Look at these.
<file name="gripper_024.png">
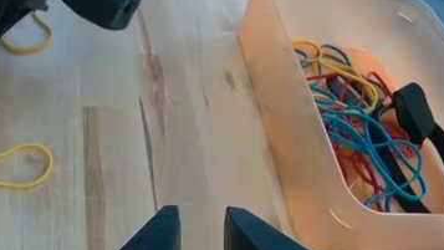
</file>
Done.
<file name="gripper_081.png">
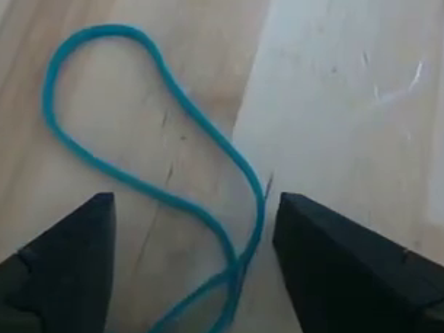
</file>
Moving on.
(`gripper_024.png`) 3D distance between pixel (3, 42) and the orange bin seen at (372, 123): 296 mm.
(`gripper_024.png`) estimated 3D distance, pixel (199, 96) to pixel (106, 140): 93 mm.
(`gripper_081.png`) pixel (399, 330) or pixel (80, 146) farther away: Pixel (80, 146).
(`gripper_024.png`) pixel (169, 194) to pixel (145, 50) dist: 143 mm.
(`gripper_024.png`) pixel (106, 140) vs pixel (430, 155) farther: Pixel (430, 155).
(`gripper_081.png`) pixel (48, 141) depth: 110 mm.
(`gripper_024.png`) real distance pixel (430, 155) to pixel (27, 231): 345 mm.
